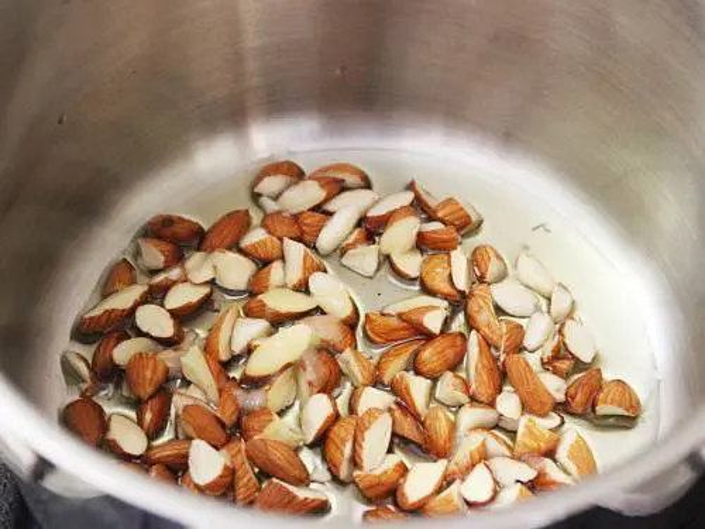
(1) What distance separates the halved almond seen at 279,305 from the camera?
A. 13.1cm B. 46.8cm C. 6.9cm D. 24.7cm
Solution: B.
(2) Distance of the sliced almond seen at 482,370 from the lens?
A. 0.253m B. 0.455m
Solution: B.
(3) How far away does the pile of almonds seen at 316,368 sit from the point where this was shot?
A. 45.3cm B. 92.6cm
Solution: A.
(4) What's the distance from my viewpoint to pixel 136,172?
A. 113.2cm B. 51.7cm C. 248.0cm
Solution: B.
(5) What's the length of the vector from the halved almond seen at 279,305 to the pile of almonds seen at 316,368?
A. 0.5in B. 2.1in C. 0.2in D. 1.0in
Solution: D.
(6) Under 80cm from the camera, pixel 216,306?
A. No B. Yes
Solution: B.
